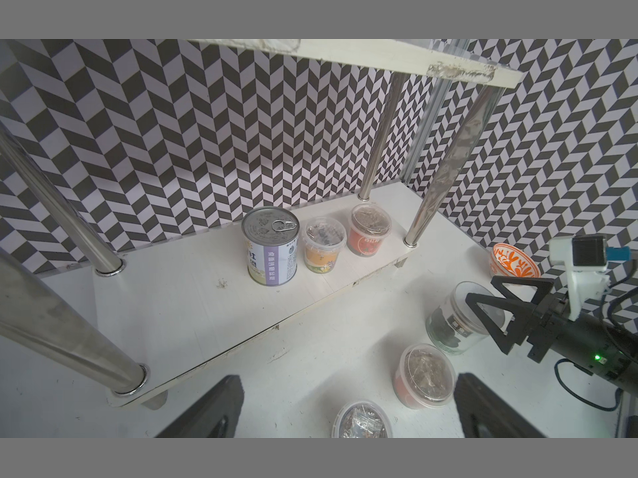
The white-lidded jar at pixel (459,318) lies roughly 32.2 cm from the fingertips.
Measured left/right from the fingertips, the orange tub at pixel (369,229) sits 5.3 cm right.
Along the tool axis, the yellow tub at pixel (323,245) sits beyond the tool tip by 23.7 cm.
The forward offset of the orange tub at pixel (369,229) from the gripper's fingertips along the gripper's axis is 28.9 cm.
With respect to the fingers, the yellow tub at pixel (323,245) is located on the left.
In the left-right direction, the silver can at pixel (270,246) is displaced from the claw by 8.5 cm left.
